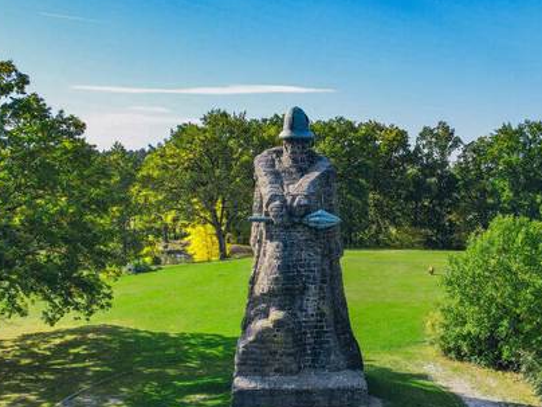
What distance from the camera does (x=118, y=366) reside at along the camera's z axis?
2843 centimetres

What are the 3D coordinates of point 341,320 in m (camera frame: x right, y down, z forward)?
(2.72, 4.43, 22.90)

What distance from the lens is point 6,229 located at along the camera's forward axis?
25107mm

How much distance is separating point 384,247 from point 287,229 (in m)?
48.0

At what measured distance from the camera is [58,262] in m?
27.4

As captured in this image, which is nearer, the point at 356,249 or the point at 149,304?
the point at 149,304

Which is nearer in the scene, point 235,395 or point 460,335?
point 235,395

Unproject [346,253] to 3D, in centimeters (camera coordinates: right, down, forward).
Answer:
(714, 463, 5601)

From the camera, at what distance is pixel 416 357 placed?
95.8 feet

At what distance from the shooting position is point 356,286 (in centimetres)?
4185

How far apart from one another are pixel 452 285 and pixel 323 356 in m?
9.81

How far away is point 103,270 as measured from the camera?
29508mm

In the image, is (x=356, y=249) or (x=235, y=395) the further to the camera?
(x=356, y=249)

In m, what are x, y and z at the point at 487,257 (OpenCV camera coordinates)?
(10.23, 2.55, 27.55)

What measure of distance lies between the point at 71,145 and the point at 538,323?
73.1 feet

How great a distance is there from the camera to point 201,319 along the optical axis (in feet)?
121

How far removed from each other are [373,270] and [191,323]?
1656cm

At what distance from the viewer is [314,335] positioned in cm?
2216

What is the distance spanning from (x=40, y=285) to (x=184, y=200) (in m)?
37.1

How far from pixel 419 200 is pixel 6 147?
54621 millimetres

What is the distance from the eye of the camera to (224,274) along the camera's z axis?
46.6m

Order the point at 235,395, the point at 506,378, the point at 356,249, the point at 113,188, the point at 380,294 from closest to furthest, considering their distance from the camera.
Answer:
1. the point at 235,395
2. the point at 506,378
3. the point at 113,188
4. the point at 380,294
5. the point at 356,249

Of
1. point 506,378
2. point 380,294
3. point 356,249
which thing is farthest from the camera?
point 356,249
